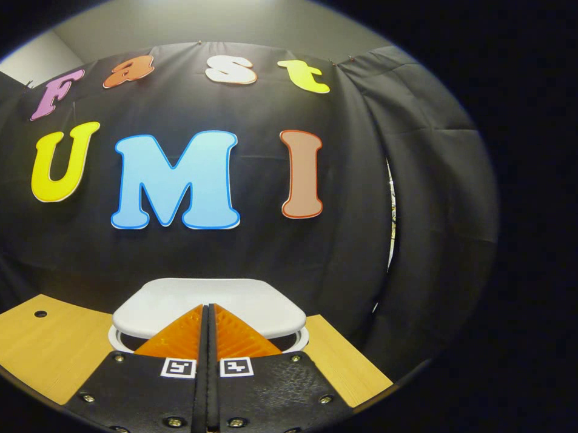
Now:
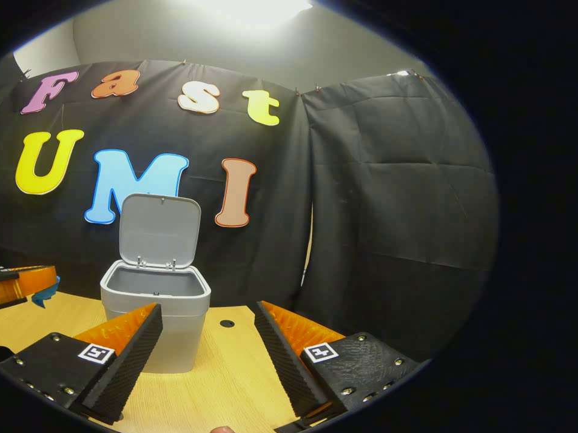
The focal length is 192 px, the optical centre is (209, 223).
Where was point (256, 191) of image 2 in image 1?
[326, 169]
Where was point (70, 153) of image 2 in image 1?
[87, 148]
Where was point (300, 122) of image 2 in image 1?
[350, 91]
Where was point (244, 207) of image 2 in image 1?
[316, 191]
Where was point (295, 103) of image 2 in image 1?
[335, 73]
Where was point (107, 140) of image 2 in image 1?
[128, 127]
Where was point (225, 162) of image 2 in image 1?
[283, 135]
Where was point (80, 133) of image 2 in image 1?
[96, 125]
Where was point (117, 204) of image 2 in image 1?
[150, 202]
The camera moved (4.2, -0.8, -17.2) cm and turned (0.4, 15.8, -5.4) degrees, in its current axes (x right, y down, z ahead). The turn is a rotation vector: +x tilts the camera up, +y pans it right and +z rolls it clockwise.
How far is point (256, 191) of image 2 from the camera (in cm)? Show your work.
In image 1: (326, 169)
Lens distortion: too large to triangulate
Depth by eye ~ 76.7 cm
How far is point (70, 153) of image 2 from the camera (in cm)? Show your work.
In image 1: (87, 148)
Lens distortion: too large to triangulate
Depth by eye ~ 52.6 cm
